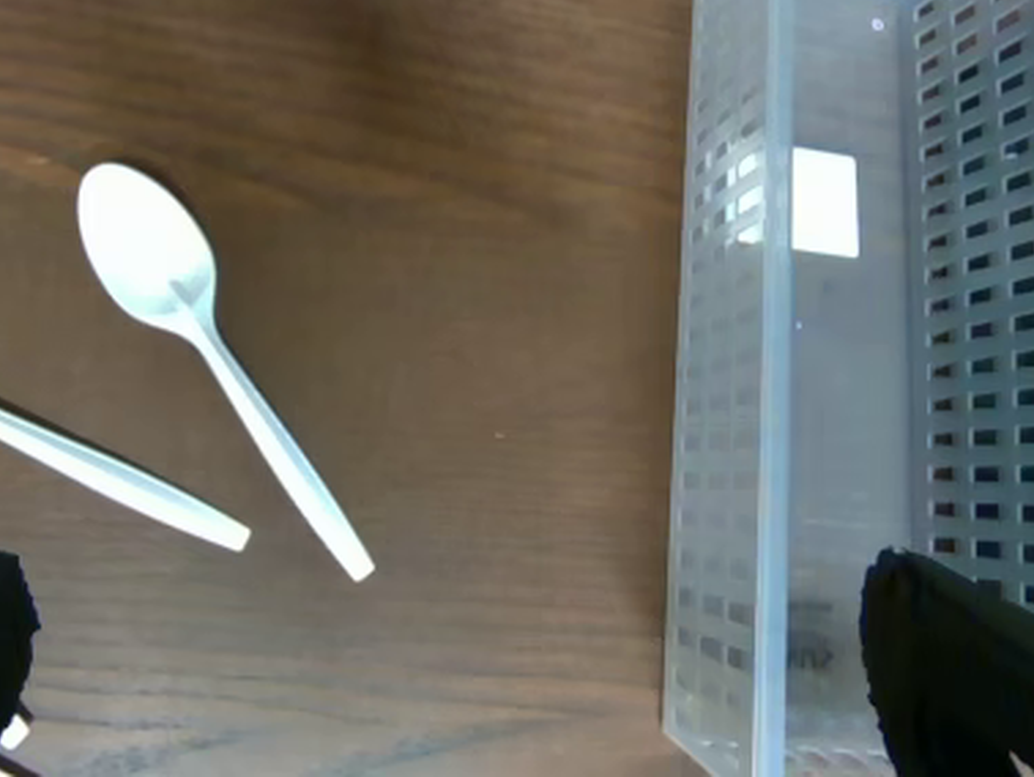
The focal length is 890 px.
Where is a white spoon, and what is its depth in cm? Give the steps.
Location: (146, 244)
Edges: (93, 168), (365, 576)
Span in the image = √((365 - 93)² + (576 - 168)²) = 490 px
True span ≈ 17.3 cm
Depth = focal length × true span / span in the image = 890 × 17.3 / 490 = 31.4 cm
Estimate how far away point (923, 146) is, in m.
0.382
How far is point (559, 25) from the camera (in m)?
0.373
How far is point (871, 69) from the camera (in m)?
0.397
